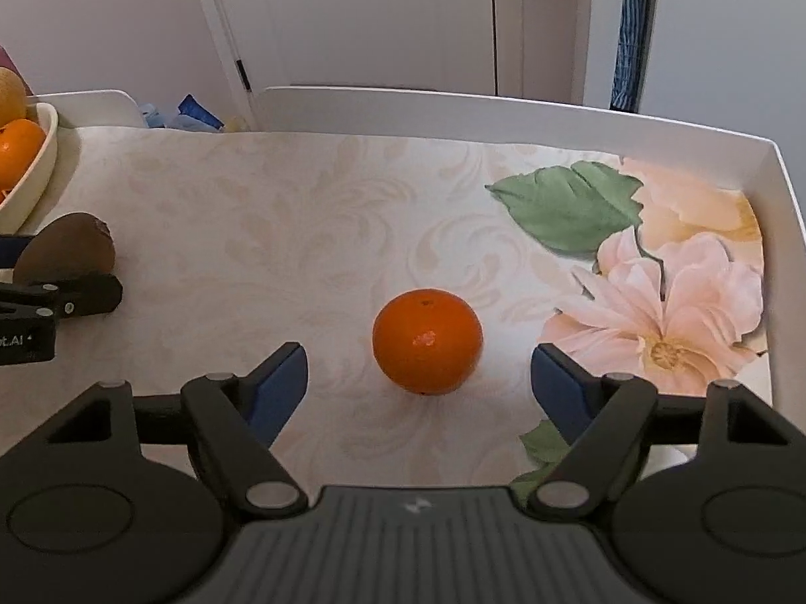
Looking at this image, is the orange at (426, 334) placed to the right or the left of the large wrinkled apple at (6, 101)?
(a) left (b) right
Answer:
b
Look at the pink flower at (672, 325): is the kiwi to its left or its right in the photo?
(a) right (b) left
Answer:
b
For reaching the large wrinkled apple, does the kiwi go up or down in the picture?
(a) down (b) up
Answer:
b
